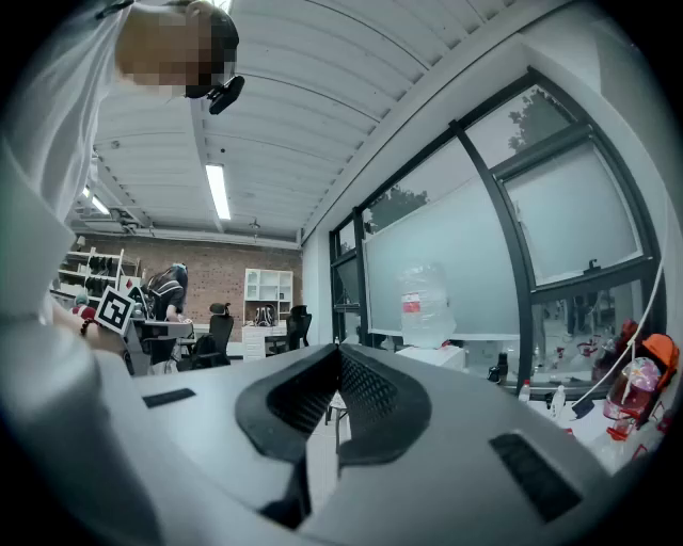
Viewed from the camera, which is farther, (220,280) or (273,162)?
(220,280)

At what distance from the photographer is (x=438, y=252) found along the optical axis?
4.296 ft

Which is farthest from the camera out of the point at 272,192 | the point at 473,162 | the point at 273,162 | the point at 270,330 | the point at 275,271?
the point at 275,271

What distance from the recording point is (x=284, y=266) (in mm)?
3680

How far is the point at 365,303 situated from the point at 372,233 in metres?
0.97

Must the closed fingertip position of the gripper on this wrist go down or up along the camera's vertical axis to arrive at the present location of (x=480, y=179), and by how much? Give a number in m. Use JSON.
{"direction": "up", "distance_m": 0.729}

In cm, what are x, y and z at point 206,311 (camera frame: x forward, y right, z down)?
(262.2, -282.6, 95.5)

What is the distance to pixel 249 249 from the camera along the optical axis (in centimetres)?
334.9

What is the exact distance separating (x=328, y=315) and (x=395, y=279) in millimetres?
1537

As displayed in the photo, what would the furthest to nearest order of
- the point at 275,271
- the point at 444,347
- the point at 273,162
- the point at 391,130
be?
1. the point at 275,271
2. the point at 273,162
3. the point at 391,130
4. the point at 444,347

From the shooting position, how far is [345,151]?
5.617 feet

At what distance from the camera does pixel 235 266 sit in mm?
3123

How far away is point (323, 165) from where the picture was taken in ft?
6.25

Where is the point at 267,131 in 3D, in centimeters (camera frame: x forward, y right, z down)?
(130.9, -81.7, -142.5)

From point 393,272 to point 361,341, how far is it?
1068mm

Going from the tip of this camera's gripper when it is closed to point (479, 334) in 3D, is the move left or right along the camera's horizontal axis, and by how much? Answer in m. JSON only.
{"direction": "right", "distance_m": 1.013}

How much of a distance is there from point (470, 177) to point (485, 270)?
0.77 m

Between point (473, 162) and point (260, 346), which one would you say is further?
point (260, 346)

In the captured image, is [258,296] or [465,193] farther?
[258,296]

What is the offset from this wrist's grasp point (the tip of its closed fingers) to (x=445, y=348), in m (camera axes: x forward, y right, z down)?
(0.592, 0.535, 0.379)

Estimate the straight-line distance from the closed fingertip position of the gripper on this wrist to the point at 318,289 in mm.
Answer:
2780

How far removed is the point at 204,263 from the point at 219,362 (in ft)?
7.95

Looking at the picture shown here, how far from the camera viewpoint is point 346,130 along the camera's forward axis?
1426mm

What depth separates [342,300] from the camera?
2.83 metres

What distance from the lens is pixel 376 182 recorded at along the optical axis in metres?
1.92

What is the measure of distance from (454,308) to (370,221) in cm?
155.4

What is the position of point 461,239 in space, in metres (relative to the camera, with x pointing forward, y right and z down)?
(1.119, 0.950, -0.212)
